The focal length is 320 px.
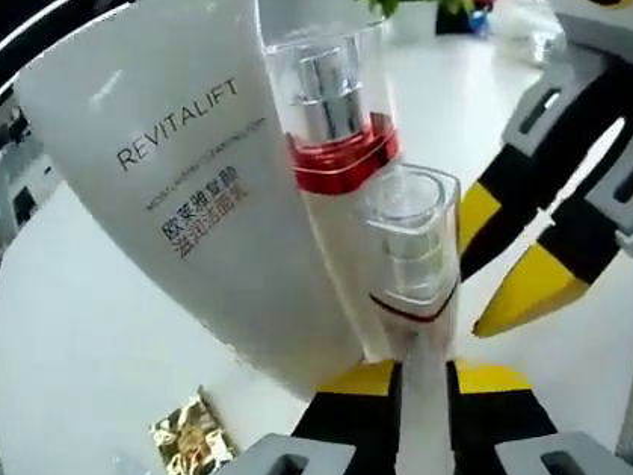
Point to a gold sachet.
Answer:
[189,437]

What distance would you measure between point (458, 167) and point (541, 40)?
1.977 ft

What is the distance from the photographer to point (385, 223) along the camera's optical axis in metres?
0.08

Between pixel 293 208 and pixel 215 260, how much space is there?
0.092 feet

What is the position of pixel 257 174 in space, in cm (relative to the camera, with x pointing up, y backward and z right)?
(1.5, -7.9, -1.5)

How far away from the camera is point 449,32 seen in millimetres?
807

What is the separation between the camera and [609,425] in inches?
3.70

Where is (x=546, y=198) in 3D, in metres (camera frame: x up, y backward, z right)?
(0.016, -0.111, 0.097)

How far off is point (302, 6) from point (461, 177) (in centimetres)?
283.1

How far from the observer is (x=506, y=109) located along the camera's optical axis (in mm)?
354

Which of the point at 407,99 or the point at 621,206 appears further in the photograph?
the point at 407,99

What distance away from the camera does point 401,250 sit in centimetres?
8.2

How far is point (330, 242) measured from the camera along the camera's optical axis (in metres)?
0.11

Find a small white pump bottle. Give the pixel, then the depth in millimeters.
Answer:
(411, 248), 80 millimeters

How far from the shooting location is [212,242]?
0.240 ft

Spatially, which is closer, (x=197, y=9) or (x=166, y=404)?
(x=197, y=9)

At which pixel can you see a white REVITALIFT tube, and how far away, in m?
[194, 177], 0.066 m

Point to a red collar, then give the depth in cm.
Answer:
(339, 141), 9.4 cm

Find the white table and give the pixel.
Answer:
(65,350)

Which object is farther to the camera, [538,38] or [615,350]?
[538,38]

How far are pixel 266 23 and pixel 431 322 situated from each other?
3.31 m

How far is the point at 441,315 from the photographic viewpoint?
0.337 feet
